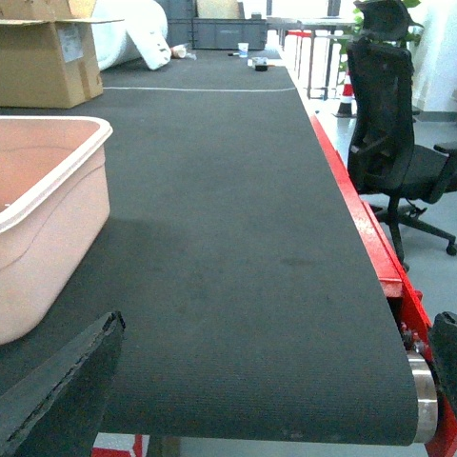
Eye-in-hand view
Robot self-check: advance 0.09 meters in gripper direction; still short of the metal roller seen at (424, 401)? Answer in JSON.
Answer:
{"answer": true}
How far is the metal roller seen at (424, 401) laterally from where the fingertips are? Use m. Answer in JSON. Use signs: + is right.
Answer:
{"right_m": 0.159}
